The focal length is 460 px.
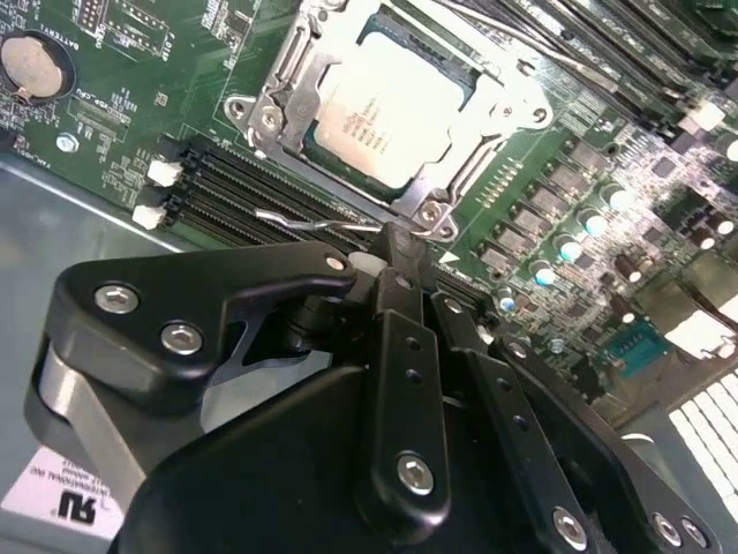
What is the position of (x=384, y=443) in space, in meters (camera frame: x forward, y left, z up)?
(0.065, -0.002, -0.024)

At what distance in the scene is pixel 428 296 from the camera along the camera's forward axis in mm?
128

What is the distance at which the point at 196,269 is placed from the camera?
0.086 meters

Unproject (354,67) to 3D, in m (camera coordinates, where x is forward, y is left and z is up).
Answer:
(0.152, 0.004, 0.069)

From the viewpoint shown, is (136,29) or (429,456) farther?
(136,29)

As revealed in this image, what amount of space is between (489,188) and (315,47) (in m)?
0.084

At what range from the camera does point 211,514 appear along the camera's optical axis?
0.053 meters

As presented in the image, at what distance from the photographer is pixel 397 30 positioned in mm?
148

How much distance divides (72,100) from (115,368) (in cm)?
14.9

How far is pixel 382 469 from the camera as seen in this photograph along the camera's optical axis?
61 millimetres

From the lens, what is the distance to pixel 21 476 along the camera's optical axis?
0.356 ft

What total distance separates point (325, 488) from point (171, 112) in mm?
156

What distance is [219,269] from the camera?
8.9 centimetres

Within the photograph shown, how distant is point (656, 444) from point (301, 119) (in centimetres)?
19.7

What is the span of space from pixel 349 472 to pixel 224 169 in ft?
0.468

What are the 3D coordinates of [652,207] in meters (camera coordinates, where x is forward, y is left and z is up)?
(0.184, -0.116, 0.027)

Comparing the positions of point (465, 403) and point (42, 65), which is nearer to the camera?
point (465, 403)

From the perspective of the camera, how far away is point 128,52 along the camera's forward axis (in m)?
0.160

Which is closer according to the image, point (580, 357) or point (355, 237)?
point (355, 237)

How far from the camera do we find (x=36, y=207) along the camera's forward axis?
173mm

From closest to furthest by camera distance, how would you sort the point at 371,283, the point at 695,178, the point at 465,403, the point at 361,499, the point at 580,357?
1. the point at 361,499
2. the point at 465,403
3. the point at 371,283
4. the point at 695,178
5. the point at 580,357

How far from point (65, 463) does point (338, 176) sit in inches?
5.00

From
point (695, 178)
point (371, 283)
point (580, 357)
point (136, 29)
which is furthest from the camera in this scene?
point (580, 357)
